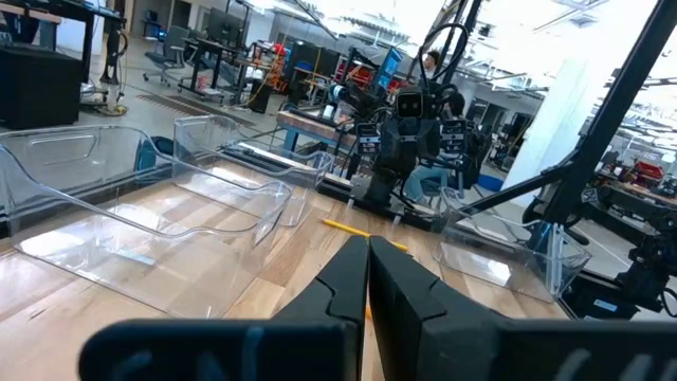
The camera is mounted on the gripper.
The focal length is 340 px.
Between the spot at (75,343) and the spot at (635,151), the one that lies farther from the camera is the spot at (635,151).
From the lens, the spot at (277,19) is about 4.51 m away.
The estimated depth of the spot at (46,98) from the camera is 2.65 m.
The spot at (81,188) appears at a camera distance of 0.43 m.
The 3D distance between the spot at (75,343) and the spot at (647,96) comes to 5.14 m.
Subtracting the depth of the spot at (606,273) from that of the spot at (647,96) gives 2.87 m.
